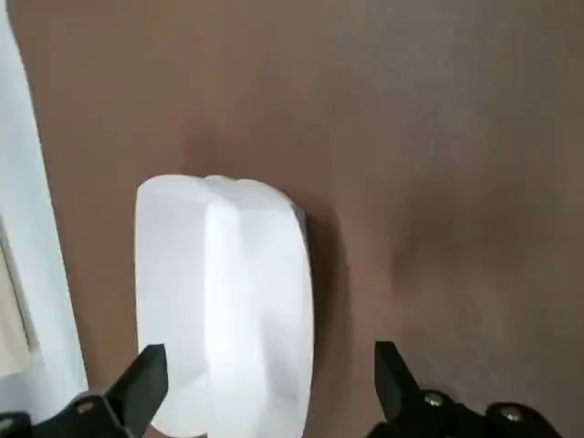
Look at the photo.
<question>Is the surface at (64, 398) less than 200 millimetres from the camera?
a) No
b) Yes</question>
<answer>a) No</answer>
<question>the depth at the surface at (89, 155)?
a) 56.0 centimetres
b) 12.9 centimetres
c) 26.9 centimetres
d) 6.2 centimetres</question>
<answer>c) 26.9 centimetres</answer>
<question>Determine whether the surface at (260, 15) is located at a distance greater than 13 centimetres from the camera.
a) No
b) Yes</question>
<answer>b) Yes</answer>
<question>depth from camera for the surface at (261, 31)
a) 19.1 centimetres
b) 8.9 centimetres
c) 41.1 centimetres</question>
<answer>a) 19.1 centimetres</answer>
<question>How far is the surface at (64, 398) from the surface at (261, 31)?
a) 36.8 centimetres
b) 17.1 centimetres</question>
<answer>a) 36.8 centimetres</answer>
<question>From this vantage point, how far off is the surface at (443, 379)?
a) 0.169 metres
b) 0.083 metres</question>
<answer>a) 0.169 metres</answer>
